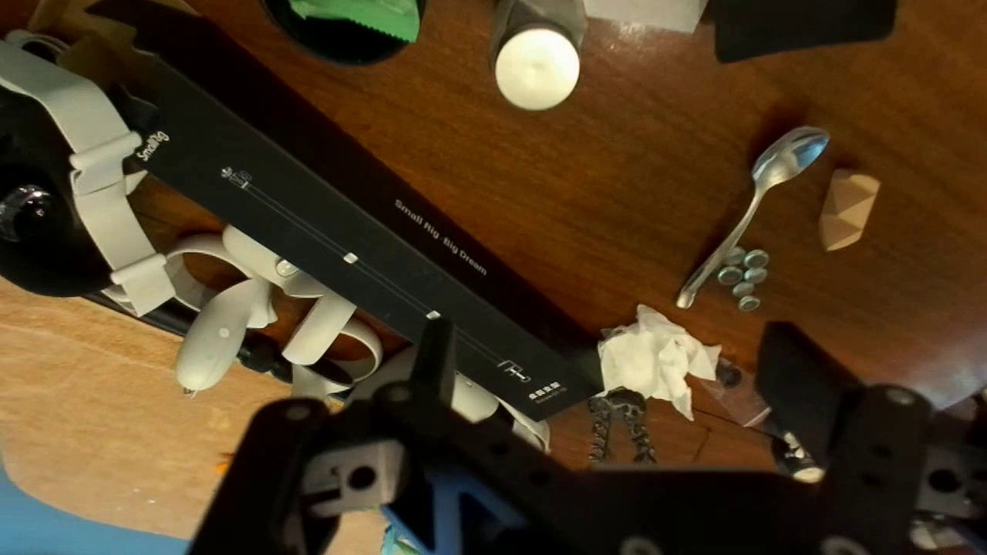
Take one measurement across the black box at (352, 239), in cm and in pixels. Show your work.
Actual size ≈ 43.9 cm
Edge pixels: (138, 64), (561, 410)
Size in pixels = √((561 - 138)² + (410 - 64)²) = 546 px
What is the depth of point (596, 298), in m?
0.548
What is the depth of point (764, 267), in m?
0.511
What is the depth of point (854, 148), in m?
0.425
